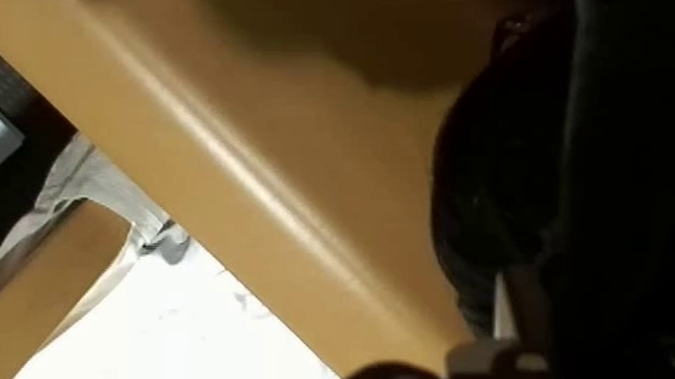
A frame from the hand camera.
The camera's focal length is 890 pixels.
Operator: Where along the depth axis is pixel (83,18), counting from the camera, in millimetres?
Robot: 709 millimeters
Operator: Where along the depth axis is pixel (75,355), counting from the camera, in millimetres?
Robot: 1236 millimeters
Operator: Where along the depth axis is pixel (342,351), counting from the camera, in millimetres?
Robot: 845 millimeters
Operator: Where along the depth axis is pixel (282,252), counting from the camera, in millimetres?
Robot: 788 millimeters
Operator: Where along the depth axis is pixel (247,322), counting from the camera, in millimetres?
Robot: 1092 millimeters
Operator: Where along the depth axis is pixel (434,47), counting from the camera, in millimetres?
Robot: 800 millimeters
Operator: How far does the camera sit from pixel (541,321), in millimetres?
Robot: 142 millimeters
